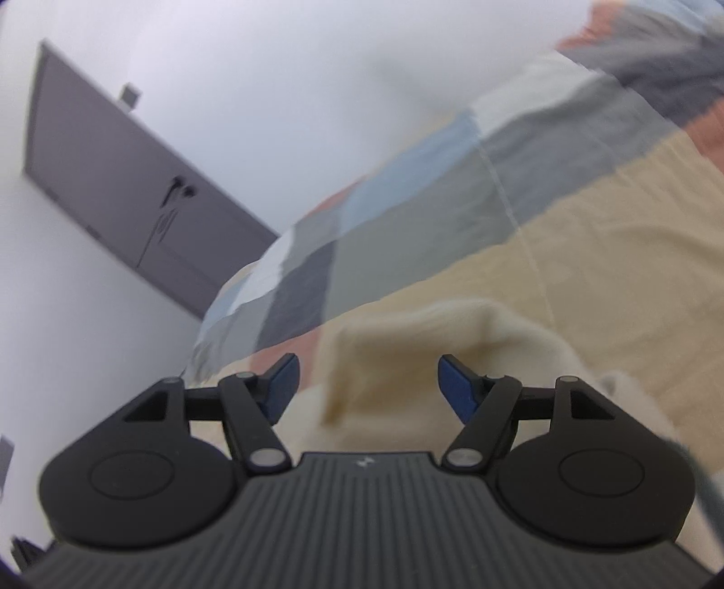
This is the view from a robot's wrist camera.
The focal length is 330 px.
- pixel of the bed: (611, 227)
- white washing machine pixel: Not found.
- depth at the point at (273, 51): 86.4 centimeters.
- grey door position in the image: (136, 190)
